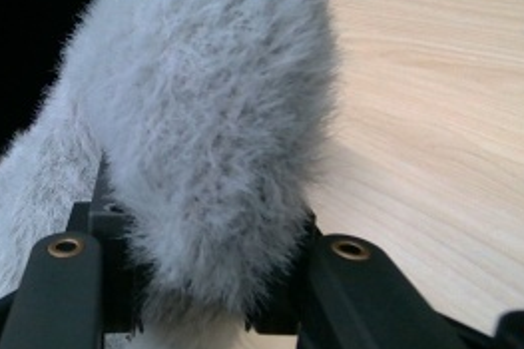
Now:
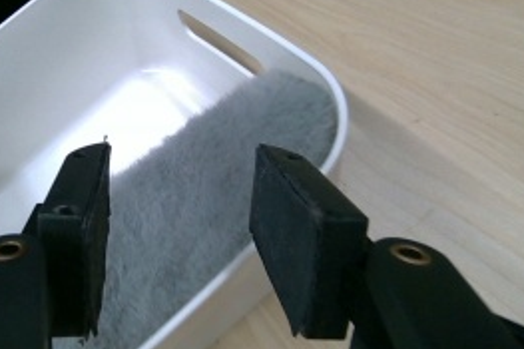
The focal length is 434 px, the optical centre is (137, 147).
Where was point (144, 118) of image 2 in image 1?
hidden
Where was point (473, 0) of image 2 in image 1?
[371, 57]
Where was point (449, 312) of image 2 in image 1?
on the gripper
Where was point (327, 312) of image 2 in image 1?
on the gripper
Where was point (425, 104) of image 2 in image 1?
[343, 122]
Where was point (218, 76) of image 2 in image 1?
hidden
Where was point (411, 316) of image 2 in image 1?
on the gripper
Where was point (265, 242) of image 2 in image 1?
on the gripper
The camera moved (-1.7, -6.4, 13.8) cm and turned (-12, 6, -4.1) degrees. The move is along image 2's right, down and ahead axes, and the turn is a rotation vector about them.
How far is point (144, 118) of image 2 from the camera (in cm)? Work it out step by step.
Same point in image 1: hidden, so can't triangulate
Estimated depth ≈ 30.7 cm
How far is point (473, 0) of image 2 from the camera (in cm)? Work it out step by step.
Same point in image 1: (371, 57)
Lens distortion: small
With the camera's turn undone = (371, 57) rotated by (12, -6, 4.1) degrees = (337, -20)
Disparity in x = 337 - 473 = -136 px
Pixels from centre = 337 - 137 = 200 px
Depth = (focal length × move right - pixels from centre × move ahead) / disparity = (434 × (-1.7) - 200 × 13.8) / (-136) = (-737.8 - 2760) / (-136) = -3497.8 / (-136) = 25.7 cm
